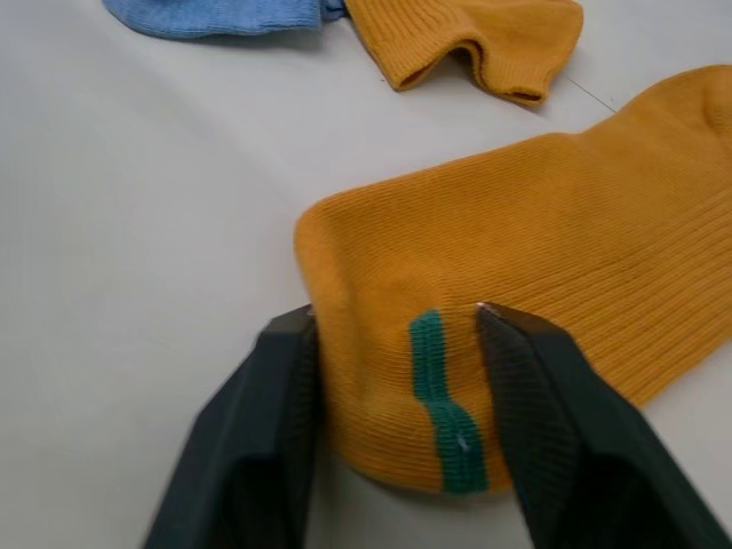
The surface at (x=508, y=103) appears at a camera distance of 15.9 cm.
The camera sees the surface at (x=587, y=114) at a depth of 16.4 cm.
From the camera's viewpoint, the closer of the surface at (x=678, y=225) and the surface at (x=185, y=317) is the surface at (x=185, y=317).
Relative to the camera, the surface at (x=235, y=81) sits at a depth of 13.8 cm.
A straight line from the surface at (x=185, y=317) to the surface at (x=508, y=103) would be 13.1 cm long.
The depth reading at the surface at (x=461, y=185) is 12.1 cm.
